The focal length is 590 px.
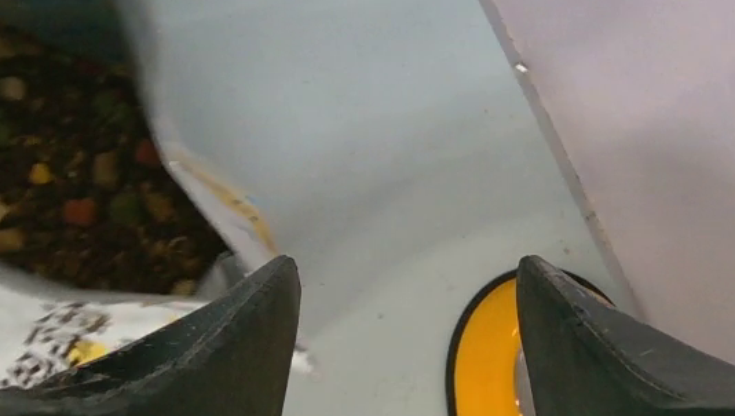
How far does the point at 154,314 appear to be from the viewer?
21.1 cm

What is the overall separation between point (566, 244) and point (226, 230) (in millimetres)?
461

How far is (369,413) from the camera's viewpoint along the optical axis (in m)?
0.48

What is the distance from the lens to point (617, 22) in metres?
0.52

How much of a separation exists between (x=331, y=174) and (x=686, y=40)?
0.32 metres

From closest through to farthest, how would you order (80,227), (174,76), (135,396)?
(135,396), (80,227), (174,76)

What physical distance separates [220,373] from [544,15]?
1.907 ft

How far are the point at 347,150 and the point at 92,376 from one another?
0.46 metres

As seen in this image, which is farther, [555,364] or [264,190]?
[264,190]

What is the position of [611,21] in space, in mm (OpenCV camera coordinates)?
(225, -171, 526)

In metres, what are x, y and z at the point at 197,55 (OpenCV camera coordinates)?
(-0.142, -0.128, 0.505)

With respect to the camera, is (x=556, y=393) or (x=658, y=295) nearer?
(x=556, y=393)

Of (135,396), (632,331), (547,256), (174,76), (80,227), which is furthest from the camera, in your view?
(547,256)

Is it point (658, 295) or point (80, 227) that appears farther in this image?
point (658, 295)

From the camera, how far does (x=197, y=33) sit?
51.0cm

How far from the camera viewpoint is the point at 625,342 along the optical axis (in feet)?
0.28

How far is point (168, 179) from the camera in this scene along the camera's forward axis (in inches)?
12.69

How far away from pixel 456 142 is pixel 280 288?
46.3 cm

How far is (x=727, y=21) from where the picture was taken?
437mm

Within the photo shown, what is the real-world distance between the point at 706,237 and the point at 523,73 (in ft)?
0.82

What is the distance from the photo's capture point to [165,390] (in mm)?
74

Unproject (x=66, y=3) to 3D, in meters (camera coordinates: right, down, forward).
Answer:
(-0.138, -0.094, 0.279)

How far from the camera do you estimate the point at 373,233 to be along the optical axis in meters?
0.52
